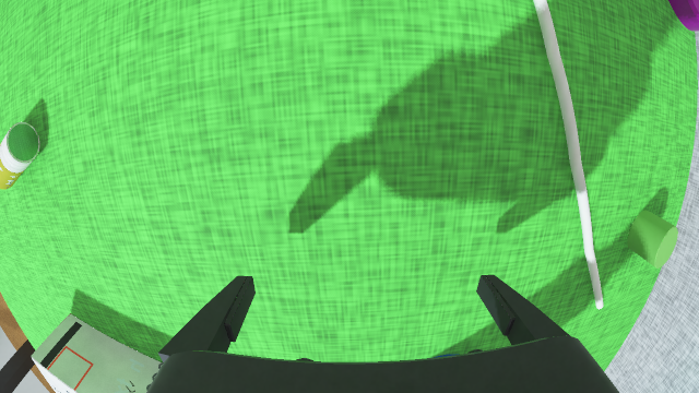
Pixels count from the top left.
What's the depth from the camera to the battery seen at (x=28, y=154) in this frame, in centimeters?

9.0

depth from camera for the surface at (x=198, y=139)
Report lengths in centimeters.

10.5

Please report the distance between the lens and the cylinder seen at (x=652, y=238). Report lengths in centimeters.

10.3

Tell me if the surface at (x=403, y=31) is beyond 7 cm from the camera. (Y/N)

Y

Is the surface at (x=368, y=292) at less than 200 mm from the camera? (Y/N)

Y

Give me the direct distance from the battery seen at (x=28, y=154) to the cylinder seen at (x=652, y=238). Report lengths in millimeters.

369

